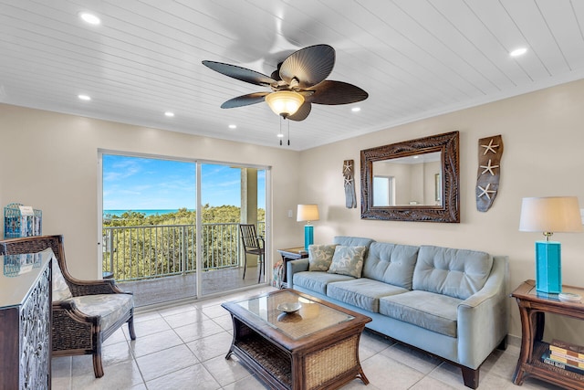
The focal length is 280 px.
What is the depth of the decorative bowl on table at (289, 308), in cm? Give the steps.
Edges: (276, 308), (301, 307)
Physical size: about 21.3 cm
Size in the image = sqrt((301 - 276)^2 + (308 - 307)^2) = 25 px
Depth = focal length * physical size / size in the image = 280 * 21.3 / 25 = 238.6 cm
